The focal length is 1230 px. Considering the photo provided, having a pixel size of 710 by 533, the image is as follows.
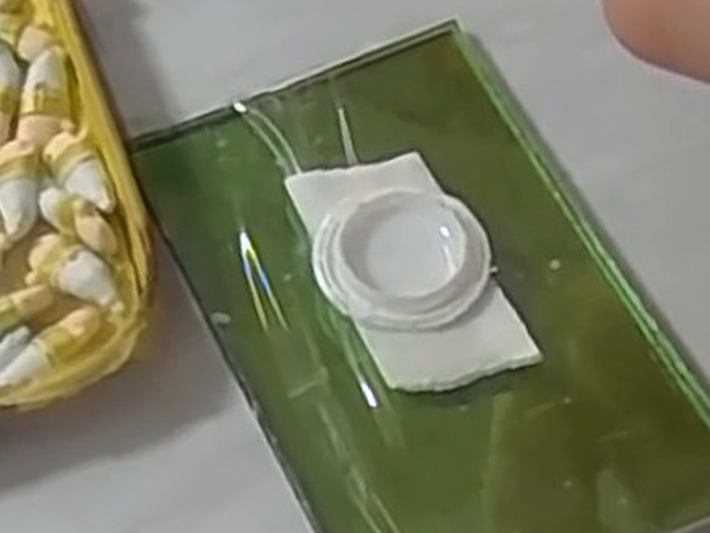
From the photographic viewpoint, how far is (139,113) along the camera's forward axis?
0.231 m

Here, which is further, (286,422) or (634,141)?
(634,141)

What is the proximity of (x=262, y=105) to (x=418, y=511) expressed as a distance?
0.275ft

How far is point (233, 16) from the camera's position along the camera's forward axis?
244 millimetres

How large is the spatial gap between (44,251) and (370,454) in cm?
6.5

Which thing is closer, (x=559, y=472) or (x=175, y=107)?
(x=559, y=472)

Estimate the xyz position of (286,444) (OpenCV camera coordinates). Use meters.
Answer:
(-0.010, 0.027, 0.190)

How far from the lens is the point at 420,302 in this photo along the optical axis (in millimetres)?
198

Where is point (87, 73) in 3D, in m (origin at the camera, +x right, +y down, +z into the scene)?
(-0.050, -0.036, 0.229)

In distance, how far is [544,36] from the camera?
0.791ft

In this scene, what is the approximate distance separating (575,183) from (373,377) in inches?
2.22

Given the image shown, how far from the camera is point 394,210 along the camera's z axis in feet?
0.681

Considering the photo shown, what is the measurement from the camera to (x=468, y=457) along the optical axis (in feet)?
0.620

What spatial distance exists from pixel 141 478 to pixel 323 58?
0.089 m

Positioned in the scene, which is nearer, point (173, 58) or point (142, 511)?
point (142, 511)

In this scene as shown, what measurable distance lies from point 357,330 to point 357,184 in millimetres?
29

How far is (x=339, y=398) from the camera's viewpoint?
0.637ft

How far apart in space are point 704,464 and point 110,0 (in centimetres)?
14.5

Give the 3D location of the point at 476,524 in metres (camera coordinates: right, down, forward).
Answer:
(0.018, 0.038, 0.183)

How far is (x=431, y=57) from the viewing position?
23.7 cm

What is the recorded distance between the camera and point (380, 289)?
0.649ft
